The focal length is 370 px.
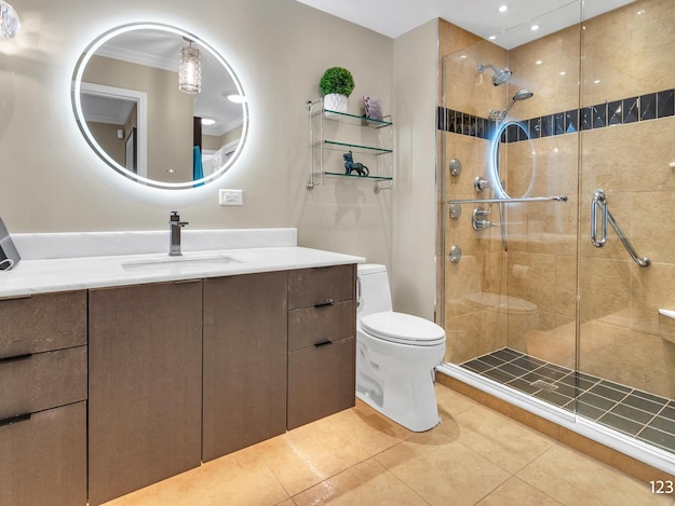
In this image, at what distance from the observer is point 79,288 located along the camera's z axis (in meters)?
1.12

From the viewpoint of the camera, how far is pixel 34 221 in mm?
1556

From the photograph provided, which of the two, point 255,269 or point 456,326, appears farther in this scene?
point 456,326

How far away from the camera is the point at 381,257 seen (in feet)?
8.81

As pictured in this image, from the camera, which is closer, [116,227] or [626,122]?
[116,227]

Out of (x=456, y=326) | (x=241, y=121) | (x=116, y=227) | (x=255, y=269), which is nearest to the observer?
(x=255, y=269)

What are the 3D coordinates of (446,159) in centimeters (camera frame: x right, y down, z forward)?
(72, -62, 246)

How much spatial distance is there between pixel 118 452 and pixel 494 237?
2338 millimetres

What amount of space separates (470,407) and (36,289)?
6.78 ft

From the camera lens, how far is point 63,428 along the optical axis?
112 cm

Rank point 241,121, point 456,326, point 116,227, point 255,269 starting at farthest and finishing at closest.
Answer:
point 456,326 → point 241,121 → point 116,227 → point 255,269

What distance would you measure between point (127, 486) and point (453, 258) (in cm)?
209

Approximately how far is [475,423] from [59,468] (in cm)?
177

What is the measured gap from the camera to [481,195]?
8.15 feet

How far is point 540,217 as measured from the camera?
234 centimetres

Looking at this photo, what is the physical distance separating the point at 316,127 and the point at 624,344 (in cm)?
225

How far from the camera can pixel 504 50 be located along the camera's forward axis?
7.61 ft

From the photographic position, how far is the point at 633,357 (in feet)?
7.20

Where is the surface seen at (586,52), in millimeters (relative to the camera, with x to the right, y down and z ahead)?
(1375, -1107, 2069)

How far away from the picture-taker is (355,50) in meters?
2.47

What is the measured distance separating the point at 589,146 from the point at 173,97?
2297 mm

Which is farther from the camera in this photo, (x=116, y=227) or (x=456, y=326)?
(x=456, y=326)

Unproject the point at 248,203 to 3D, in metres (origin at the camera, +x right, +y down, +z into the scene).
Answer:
(-0.49, -0.28, 2.08)
